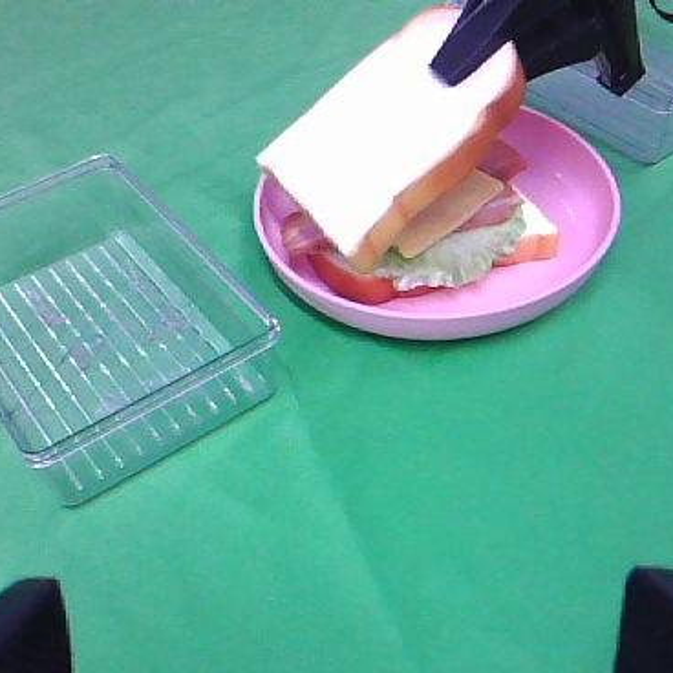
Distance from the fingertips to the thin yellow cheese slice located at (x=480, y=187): 42 centimeters.
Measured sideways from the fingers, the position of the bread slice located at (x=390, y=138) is 3 centimeters to the right.
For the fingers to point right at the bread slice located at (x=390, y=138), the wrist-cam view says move up.
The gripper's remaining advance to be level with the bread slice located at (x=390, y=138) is 37 centimeters.
